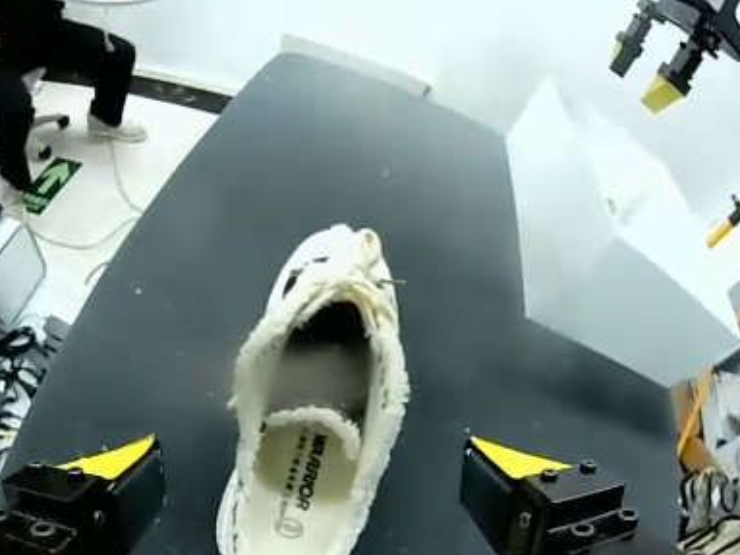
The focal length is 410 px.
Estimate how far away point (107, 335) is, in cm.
27.2
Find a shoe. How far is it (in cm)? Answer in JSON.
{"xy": [321, 385], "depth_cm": 21.9}
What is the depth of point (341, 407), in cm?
21.3
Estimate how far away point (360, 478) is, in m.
0.199
